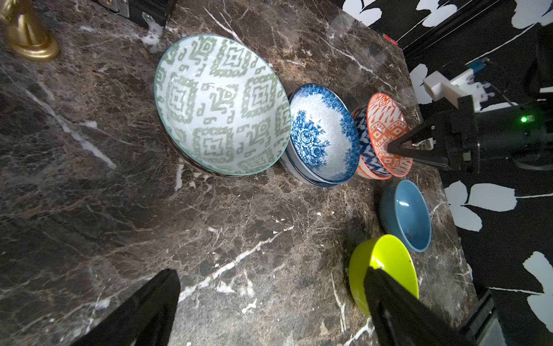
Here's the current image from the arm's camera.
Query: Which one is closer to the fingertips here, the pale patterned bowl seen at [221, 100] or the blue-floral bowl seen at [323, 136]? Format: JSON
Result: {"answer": "pale patterned bowl"}
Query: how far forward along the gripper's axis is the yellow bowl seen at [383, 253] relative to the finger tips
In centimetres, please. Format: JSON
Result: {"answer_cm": 14.6}
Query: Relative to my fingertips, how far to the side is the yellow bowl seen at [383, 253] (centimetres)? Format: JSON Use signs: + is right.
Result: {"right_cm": 17.0}
